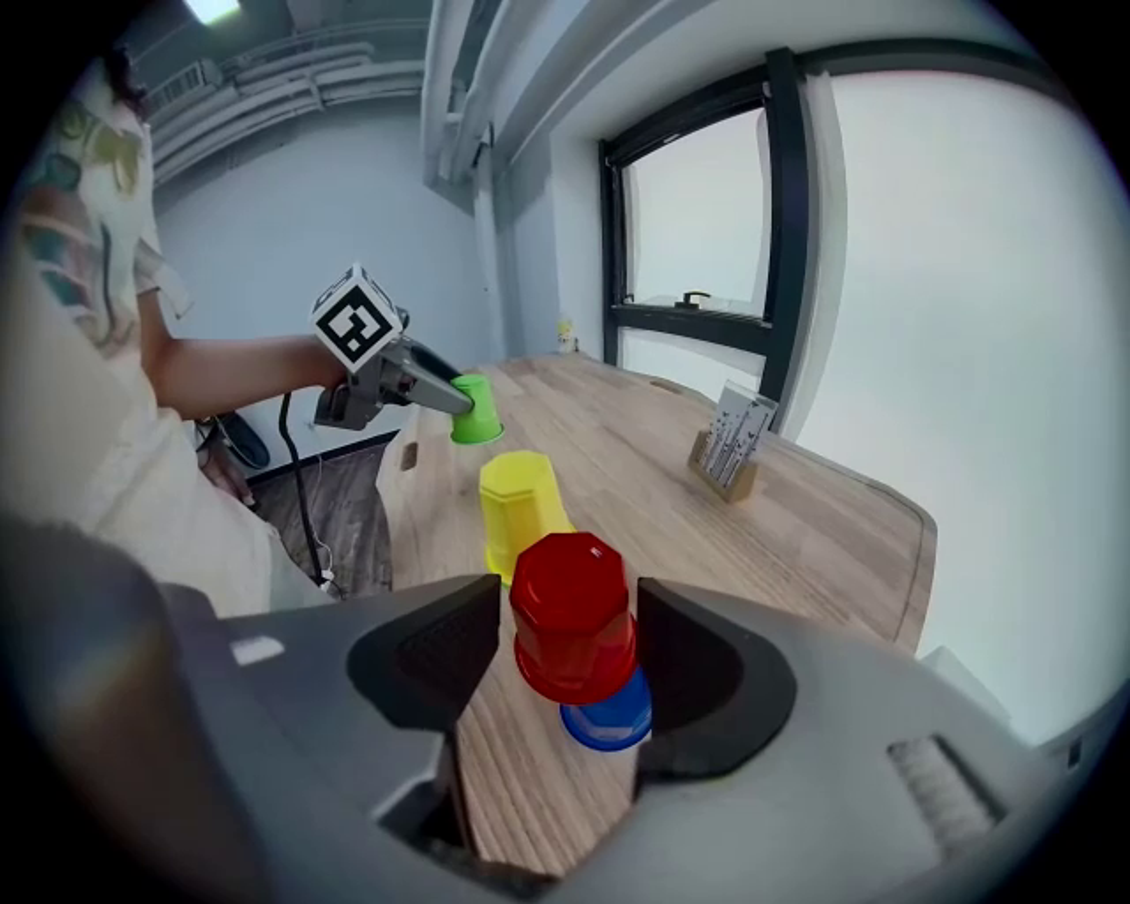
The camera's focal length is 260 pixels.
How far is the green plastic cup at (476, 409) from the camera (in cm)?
32.8
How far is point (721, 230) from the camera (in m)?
0.71
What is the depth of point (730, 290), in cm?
79.0
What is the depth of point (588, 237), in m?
1.10
